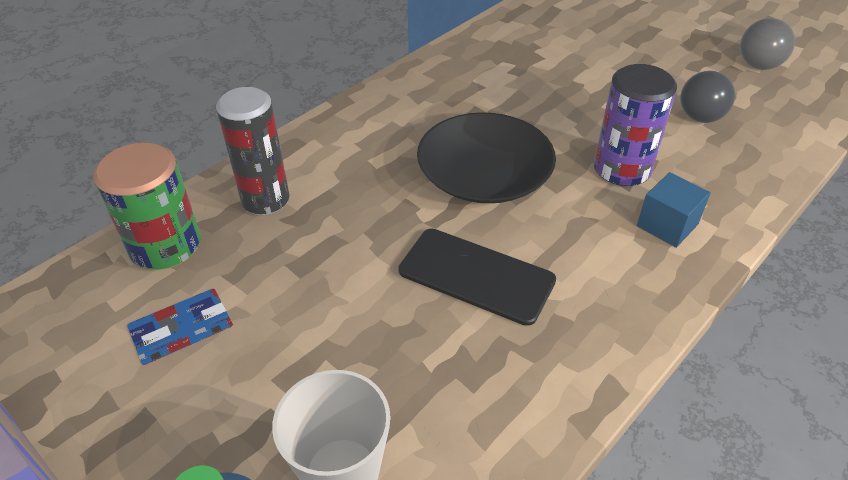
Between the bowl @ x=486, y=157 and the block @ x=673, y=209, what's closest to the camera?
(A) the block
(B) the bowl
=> A
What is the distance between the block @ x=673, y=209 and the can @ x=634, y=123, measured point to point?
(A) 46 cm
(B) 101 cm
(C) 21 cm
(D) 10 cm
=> D
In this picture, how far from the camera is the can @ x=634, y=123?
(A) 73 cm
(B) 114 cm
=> A
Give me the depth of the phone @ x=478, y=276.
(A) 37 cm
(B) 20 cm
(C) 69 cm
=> C
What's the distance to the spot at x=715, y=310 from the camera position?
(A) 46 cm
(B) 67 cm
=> B
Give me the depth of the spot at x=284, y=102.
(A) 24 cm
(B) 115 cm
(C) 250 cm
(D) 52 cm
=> C
